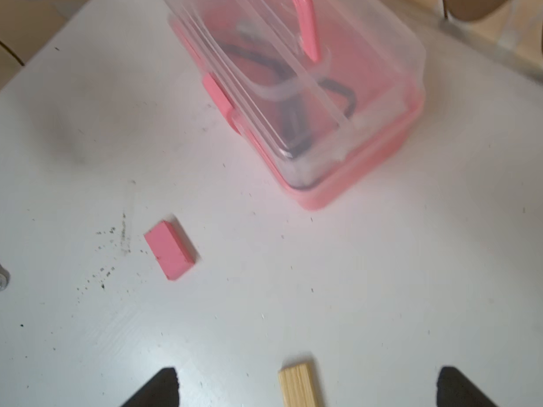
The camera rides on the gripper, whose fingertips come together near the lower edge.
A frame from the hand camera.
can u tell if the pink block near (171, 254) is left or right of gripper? Left
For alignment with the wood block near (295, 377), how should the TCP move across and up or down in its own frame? Left by 1.0 cm, then down by 17.2 cm
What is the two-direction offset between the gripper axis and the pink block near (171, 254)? Left by 15.1 cm, then down by 9.4 cm
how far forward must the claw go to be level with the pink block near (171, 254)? 21.8 cm
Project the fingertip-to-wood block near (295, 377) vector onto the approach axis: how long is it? 13.3 cm
